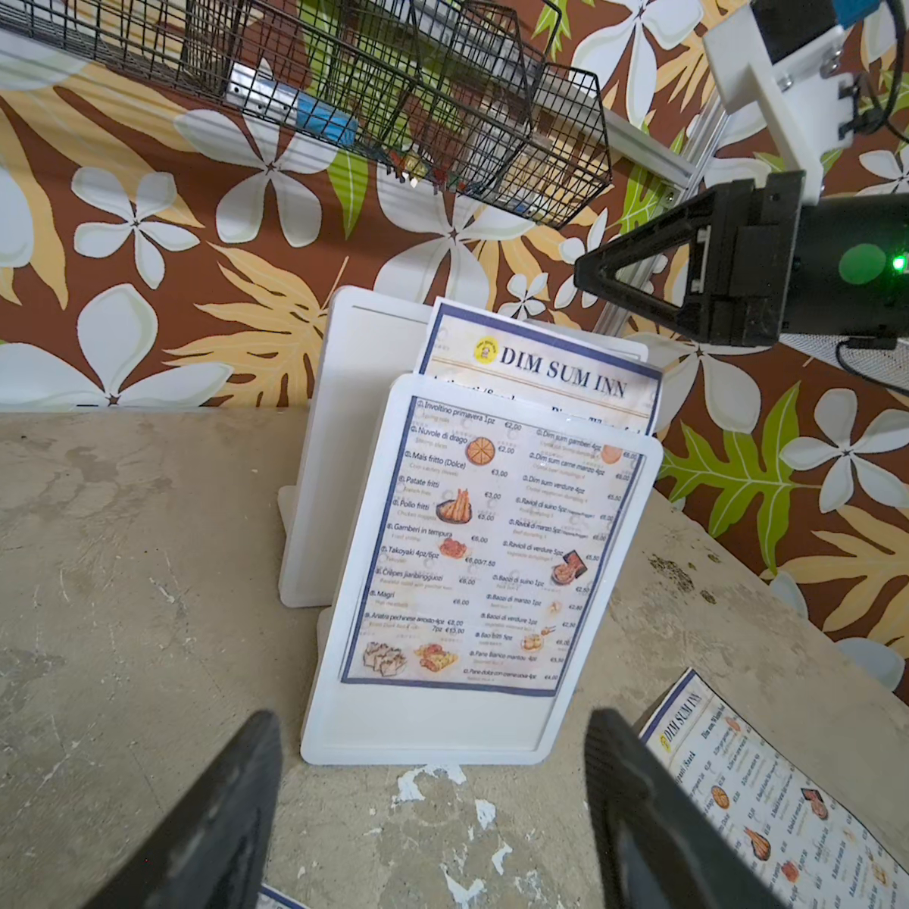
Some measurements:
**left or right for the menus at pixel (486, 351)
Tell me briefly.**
Looks like right.

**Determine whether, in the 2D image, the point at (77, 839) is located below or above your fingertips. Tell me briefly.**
In the 2D image, the point at (77, 839) is below the fingertips.

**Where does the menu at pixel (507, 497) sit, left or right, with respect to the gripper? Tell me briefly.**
Confirmed: right.

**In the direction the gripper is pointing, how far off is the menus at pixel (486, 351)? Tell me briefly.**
Estimated 0.189 m.

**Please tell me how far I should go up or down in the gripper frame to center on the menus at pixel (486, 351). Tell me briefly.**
You need 0.013 m up.

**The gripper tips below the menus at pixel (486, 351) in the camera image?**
Yes.

